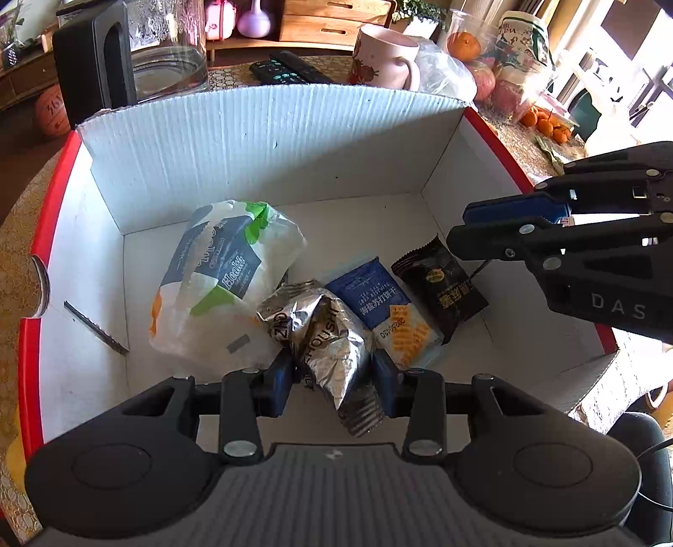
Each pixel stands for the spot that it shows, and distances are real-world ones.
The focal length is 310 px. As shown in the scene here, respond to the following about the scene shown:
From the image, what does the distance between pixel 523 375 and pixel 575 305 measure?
0.486 ft

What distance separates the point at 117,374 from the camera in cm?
15.4

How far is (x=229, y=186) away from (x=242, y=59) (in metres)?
1.551

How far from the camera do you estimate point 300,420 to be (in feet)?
0.594

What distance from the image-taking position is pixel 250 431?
66mm

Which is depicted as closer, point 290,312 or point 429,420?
point 429,420

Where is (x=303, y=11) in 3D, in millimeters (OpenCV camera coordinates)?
(-131, -1212, 1034)

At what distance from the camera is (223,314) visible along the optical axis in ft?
0.501

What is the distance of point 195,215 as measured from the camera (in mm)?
194

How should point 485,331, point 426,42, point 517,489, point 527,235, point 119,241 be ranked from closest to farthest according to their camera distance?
1. point 517,489
2. point 527,235
3. point 119,241
4. point 485,331
5. point 426,42

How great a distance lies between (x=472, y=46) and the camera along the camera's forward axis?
0.389m

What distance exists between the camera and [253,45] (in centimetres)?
114.2

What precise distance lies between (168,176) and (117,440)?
18.4 cm

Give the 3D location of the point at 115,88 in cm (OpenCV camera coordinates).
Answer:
(-15.3, -13.5, 15.1)

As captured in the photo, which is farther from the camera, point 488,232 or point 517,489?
point 488,232

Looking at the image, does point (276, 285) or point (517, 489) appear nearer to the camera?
point (517, 489)

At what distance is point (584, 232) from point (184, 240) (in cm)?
19.8

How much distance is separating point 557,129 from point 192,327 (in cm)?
74.6

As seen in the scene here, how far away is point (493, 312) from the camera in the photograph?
0.745ft

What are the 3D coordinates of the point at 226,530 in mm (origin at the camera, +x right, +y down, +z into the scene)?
(-17, 41, 37)

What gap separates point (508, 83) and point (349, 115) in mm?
449

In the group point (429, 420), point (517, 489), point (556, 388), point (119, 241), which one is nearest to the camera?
point (517, 489)

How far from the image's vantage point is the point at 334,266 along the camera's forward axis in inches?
9.35
